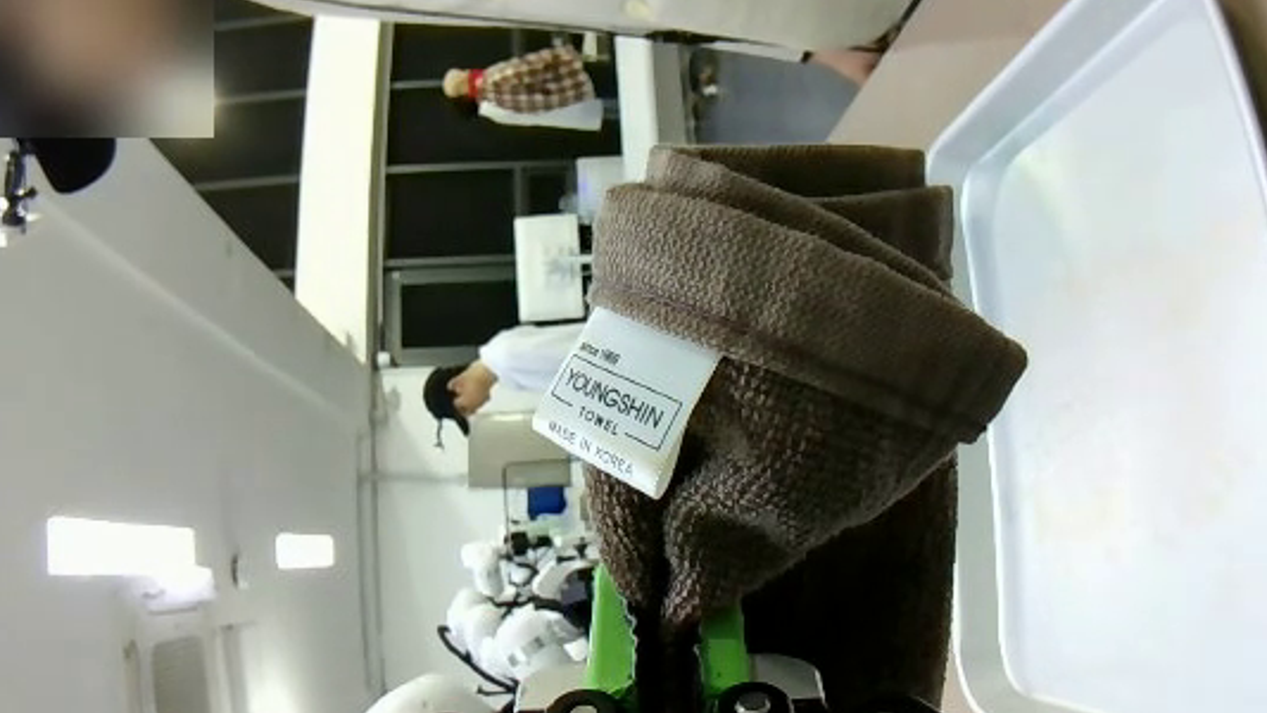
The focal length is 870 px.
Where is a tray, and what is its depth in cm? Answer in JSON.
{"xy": [1144, 583], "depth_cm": 35.1}
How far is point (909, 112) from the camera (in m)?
0.609
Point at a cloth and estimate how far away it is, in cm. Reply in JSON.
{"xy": [795, 257], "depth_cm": 10.7}
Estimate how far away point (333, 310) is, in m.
5.113
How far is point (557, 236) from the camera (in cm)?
516.3
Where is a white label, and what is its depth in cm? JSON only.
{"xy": [616, 407], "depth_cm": 11.7}
